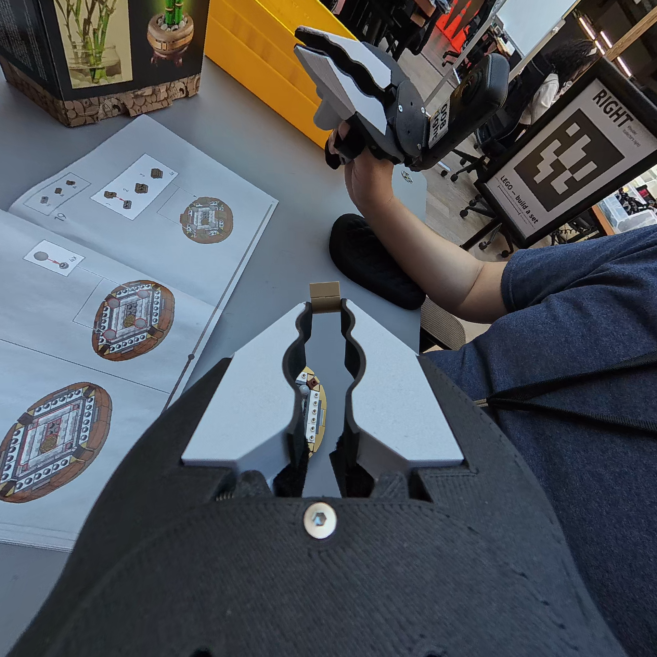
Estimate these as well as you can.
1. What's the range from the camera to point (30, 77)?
The depth is 24.3 cm.
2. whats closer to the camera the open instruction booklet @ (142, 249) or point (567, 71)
That would be the open instruction booklet @ (142, 249).
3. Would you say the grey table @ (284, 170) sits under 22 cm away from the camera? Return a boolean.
False
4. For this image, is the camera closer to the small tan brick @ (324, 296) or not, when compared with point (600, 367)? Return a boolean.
True
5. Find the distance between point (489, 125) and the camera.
Looks like 266.8 cm.
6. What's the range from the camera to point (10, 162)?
Looks like 23.2 cm.
